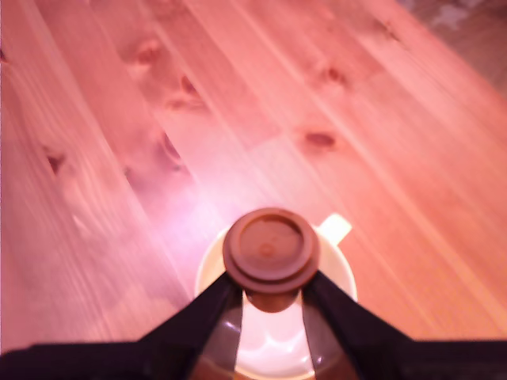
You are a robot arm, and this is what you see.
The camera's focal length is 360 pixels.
Q1. The brown coffee capsule — how wide is it in reality? Reply in plain English.
A1. That'd be about 2.6 cm.

Q2. How far from the camera would you say the brown coffee capsule is? Reply in plain English.
A2. I'd say 10.0 cm.

